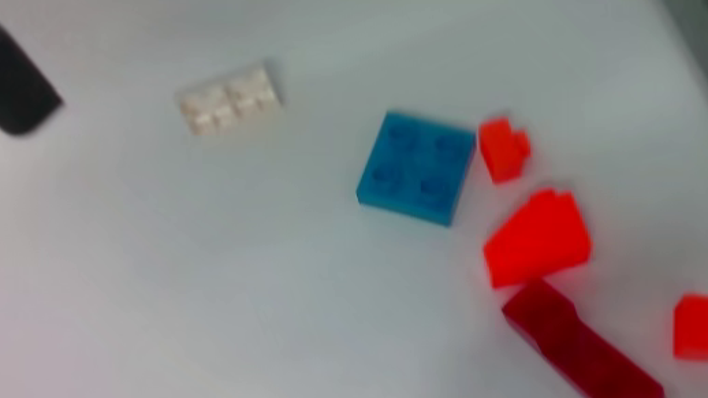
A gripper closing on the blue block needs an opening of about 3 centimetres.
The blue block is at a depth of 27 centimetres.
